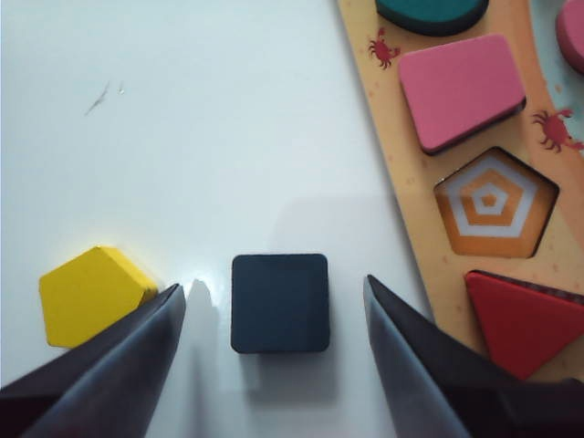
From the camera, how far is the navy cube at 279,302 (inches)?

The depth of the navy cube at 279,302 is 5.3 inches.

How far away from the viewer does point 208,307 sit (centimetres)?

The distance from the camera to point 208,307 is 14.7 centimetres.

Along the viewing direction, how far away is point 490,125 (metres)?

The estimated depth of point 490,125 from the camera is 0.131 metres.

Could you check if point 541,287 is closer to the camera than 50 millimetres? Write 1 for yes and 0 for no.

0

